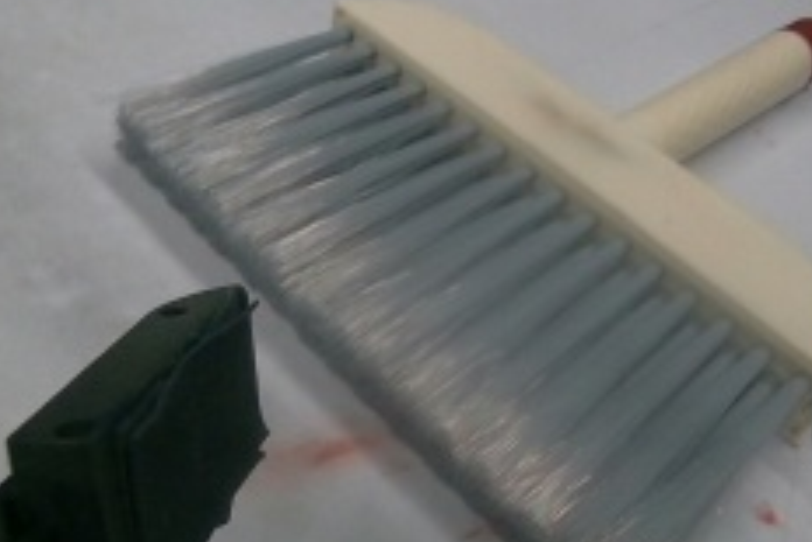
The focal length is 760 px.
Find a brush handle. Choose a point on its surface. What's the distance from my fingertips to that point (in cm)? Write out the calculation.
Where the fingertips would meet: at (537, 365), depth ≈ 11.2 cm
Brush handle: at (733, 89), depth ≈ 23.7 cm
Ahead = object depth - fingertip depth = 23.7 - 11.2 = 12.5 cm
Right of the fingertips ≈ 7.1 cm
Down from the fingertips ≈ -7.7 cm
Distance = sqrt(ahead^2 + right^2 + down^2) = sqrt(12.5^2 + 7.1^2 + (-7.7)^2) = 16.3 cm
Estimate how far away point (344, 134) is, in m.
0.178
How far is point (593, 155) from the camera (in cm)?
18.2
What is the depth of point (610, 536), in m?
0.128
